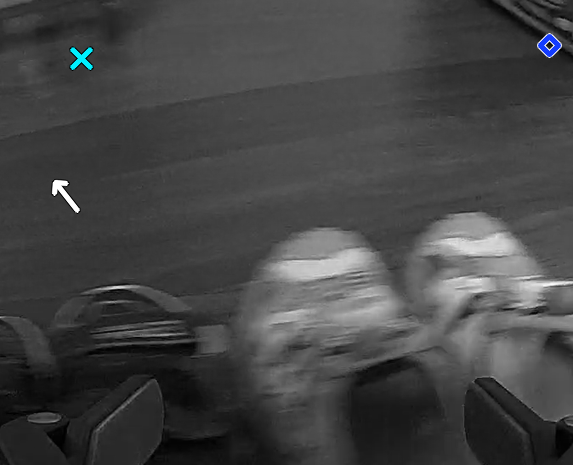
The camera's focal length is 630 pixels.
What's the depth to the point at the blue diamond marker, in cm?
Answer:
52.6
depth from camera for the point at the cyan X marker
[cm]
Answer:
47.7
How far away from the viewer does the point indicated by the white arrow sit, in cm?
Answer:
38.8
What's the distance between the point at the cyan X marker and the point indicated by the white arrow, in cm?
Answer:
14.0
